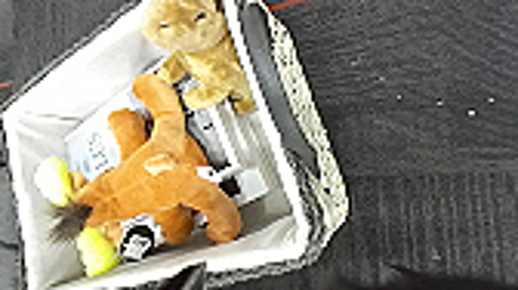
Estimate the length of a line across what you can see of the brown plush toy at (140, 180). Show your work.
Real size ~ 13.1 cm
Edges: (87, 209), (199, 150)
Size in pixels = sqrt((199 - 87)**2 + (209 - 150)**2) = 127 px
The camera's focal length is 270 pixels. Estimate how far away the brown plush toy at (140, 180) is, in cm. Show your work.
Depth = focal length * real size / size in pixels = 270 * 13.1 / 127 = 27.9 cm
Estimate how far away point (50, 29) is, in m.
0.614
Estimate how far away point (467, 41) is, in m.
0.301
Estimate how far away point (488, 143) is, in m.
0.290
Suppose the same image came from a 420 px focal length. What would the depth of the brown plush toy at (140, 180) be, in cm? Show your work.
Depth = focal length * real size / size in pixels = 420 * 13.1 / 127 = 43.3 cm
